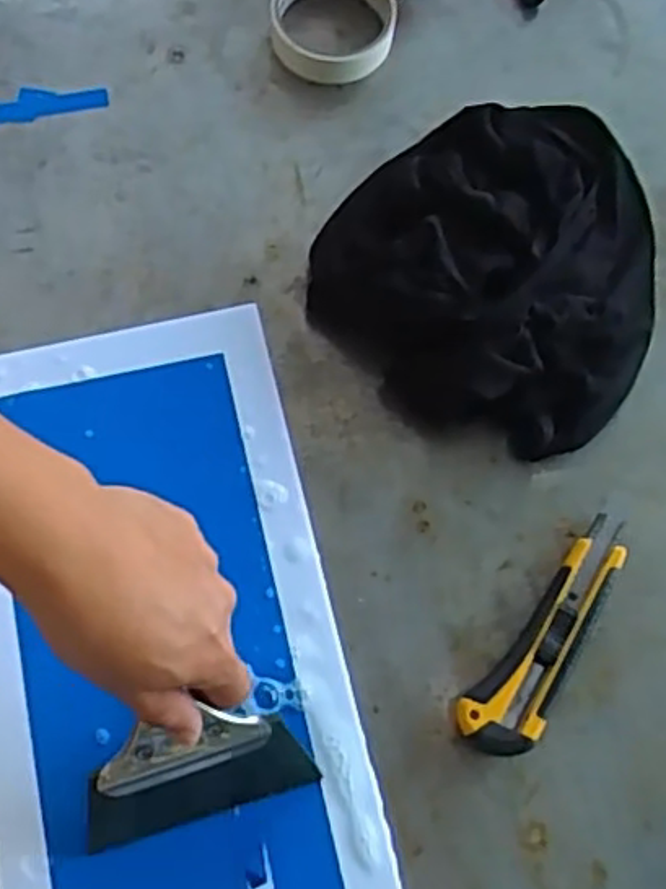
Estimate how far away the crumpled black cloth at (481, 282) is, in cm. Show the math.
Edge pixels: (514, 107), (517, 460)
Real span across the line of sight ≈ 21.8 cm
Span in pixels = sqrt((517 - 514)^2 + (460 - 107)^2) = 353 px
Focal length ≈ 950 px
Distance = focal length * real span / span in pixels = 950 * 21.8 / 353 = 58.7 cm
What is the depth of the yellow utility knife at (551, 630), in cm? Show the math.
Edge pixels: (621, 525), (463, 740)
Real span across the line of sight ≈ 14.8 cm
Span in pixels = sqrt((621 - 463)^2 + (740 - 525)^2) = 267 px
Distance = focal length * real span / span in pixels = 950 * 14.8 / 267 = 52.7 cm
